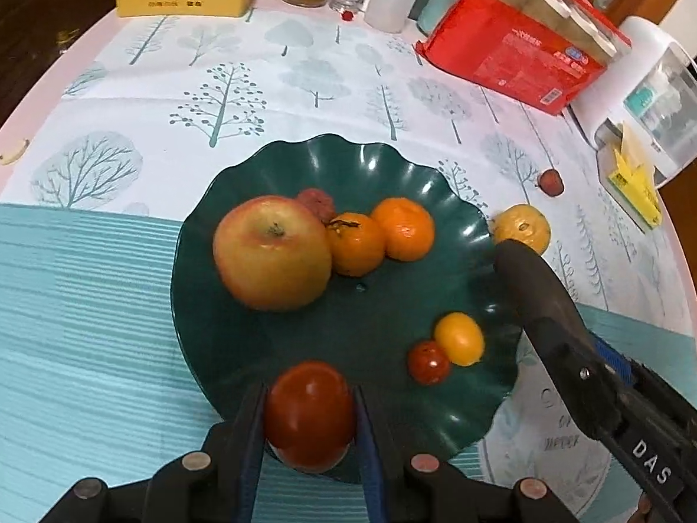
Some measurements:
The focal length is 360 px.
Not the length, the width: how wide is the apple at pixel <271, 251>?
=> 6.1 centimetres.
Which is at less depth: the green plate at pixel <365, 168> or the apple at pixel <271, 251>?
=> The apple.
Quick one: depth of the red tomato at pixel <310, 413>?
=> 10.1 centimetres.
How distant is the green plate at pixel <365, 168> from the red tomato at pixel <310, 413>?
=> 21.9 centimetres.
